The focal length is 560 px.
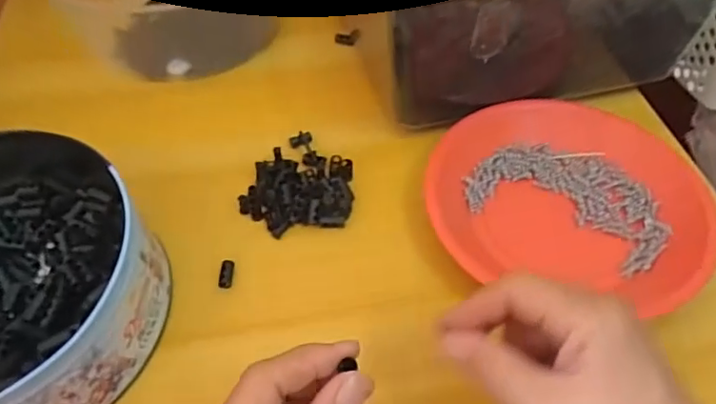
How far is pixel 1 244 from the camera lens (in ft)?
1.253

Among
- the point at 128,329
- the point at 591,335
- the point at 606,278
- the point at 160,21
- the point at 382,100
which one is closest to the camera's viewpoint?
the point at 591,335

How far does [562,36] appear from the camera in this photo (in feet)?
1.375

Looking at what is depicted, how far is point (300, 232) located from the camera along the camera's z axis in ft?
1.342

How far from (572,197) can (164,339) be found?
0.304 metres

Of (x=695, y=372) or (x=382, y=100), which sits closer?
(x=695, y=372)

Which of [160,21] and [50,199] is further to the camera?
[160,21]

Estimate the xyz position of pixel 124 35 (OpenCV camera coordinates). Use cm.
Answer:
(-23.0, -16.3, 55.5)

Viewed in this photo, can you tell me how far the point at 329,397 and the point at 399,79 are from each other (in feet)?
0.822

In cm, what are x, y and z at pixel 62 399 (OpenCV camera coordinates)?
(-15.3, 10.3, 29.3)

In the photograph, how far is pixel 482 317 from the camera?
0.272 meters

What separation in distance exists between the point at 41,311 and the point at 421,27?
30.2 cm

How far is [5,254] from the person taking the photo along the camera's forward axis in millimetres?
383

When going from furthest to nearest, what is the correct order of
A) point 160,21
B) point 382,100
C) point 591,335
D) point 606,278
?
point 160,21
point 382,100
point 606,278
point 591,335

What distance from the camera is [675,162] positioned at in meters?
0.414

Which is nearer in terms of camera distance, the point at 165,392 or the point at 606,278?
the point at 165,392

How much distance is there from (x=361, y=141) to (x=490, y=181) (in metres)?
0.108

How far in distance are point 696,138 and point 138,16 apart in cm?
60.6

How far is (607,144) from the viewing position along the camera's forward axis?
0.441m

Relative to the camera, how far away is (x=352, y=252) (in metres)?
0.400

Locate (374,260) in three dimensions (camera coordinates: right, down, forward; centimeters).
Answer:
(1.2, 4.1, 39.5)

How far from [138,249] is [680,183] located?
0.373 metres

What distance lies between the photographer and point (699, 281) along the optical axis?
357mm
